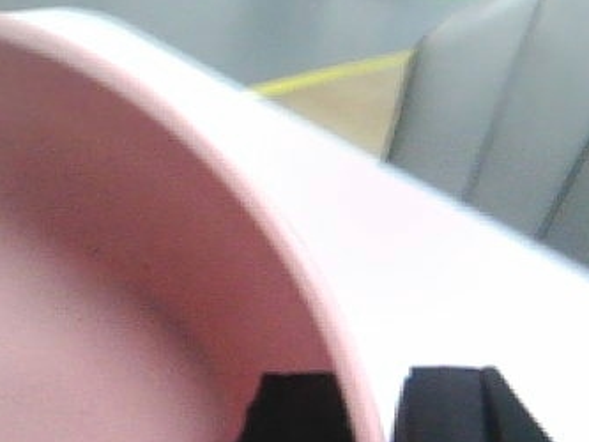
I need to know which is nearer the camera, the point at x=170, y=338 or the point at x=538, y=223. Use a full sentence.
The point at x=170, y=338 and the point at x=538, y=223 differ in depth, and the closer of them is the point at x=170, y=338.

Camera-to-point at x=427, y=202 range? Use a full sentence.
Along the camera's viewing axis, the point at x=427, y=202 is 26.9 inches out.

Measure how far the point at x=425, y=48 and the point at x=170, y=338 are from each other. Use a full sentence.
The estimated distance from the point at x=170, y=338 to the point at x=425, y=48 is 38.4 inches.

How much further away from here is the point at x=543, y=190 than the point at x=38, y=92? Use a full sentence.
The distance from the camera to the point at x=543, y=190 minus the distance to the point at x=38, y=92 comes out to 40.1 inches.

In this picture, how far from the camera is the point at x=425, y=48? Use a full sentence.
In this image, the depth of the point at x=425, y=48 is roughly 42.6 inches.

